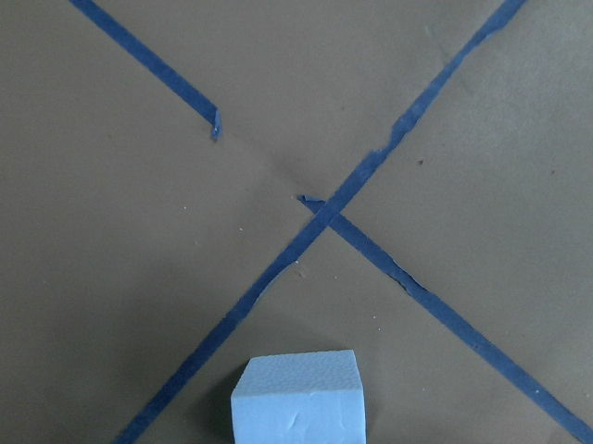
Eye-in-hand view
Prompt: Straight-line distance, the spot at pixel (564, 341) to the spot at pixel (358, 56)?
A) 19.7 centimetres B) 29.0 centimetres
Response: A) 19.7 centimetres

Prompt: How far does the spot at pixel (106, 313) lie from the point of view of this shot?
A) 49.2 centimetres B) 25.3 centimetres
Response: B) 25.3 centimetres

Prompt: Give the depth of the spot at pixel (544, 291) relative to the camera.
A) 23.7 centimetres B) 48.6 centimetres C) 99.6 centimetres
Response: A) 23.7 centimetres

Prompt: how far is the spot at pixel (544, 291) from the spot at pixel (54, 318) in real life
A) 28.3 centimetres B) 61.7 centimetres C) 134.4 centimetres D) 292.8 centimetres
Response: A) 28.3 centimetres

Prompt: How far into the scene is the spot at pixel (564, 341), counting from the camera?
A) 55.1 centimetres B) 36.1 centimetres C) 83.9 centimetres D) 23.7 centimetres
Response: D) 23.7 centimetres

Prompt: Find the depth of the spot at pixel (54, 318).
A) 15.6 centimetres B) 25.5 centimetres
Response: B) 25.5 centimetres

Prompt: Distance between the spot at pixel (106, 313) and the spot at pixel (92, 34) please
A) 16.5 centimetres B) 34.2 centimetres C) 49.1 centimetres D) 23.8 centimetres
Response: A) 16.5 centimetres

Prompt: Estimate the distance between the camera and the spot at pixel (358, 56).
A) 48.3 centimetres B) 24.4 centimetres
Response: B) 24.4 centimetres

